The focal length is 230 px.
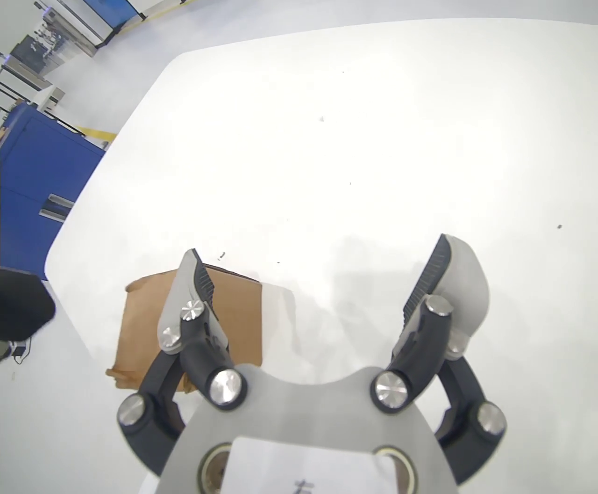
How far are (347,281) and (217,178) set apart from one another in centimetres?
23.3

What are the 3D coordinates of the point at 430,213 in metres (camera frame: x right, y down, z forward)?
(0.108, -0.020, 0.200)

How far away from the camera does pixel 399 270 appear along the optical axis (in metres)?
0.193

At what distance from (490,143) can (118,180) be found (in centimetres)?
58.9

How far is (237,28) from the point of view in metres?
2.095

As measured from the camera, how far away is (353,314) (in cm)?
19.3

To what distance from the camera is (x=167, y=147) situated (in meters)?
0.394

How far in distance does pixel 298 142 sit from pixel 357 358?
0.806ft

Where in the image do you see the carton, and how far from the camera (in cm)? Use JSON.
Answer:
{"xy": [140, 327], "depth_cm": 15.7}

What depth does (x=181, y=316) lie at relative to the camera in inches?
3.09

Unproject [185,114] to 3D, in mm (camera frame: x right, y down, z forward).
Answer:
(-237, -231, 410)

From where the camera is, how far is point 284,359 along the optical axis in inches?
7.86

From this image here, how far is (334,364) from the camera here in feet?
0.606

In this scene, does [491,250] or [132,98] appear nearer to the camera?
[491,250]

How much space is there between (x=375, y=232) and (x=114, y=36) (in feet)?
21.575

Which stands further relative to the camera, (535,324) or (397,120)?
(397,120)

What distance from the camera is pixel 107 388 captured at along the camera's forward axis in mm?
253

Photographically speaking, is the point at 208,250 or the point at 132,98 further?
the point at 132,98
